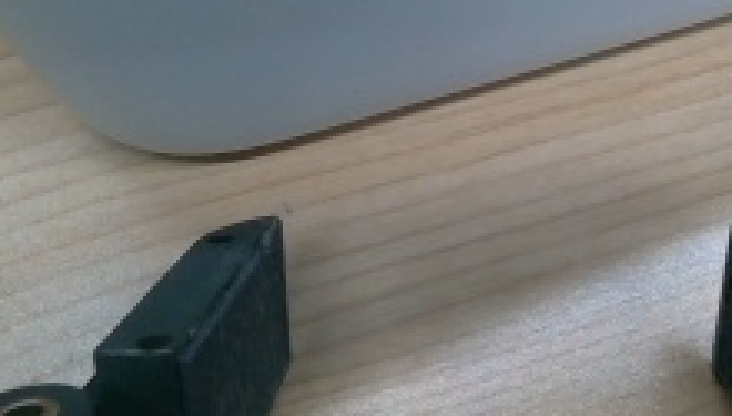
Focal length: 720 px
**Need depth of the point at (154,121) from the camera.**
Around 11.2 cm

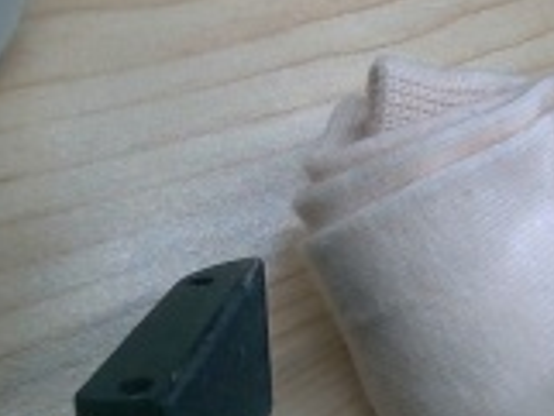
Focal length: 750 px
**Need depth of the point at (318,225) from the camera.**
Around 9.1 cm

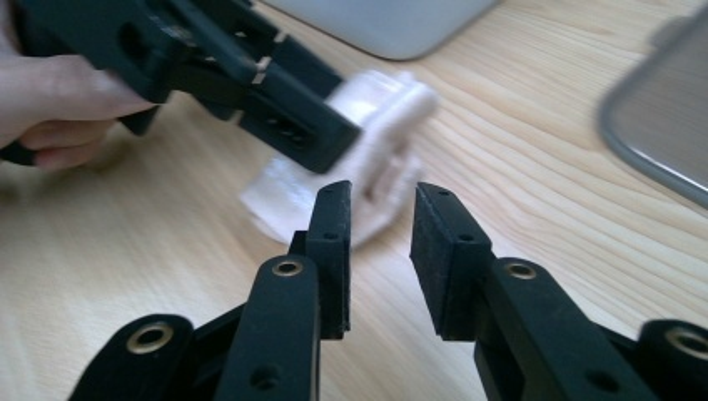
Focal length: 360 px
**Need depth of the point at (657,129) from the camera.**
Around 18.1 cm

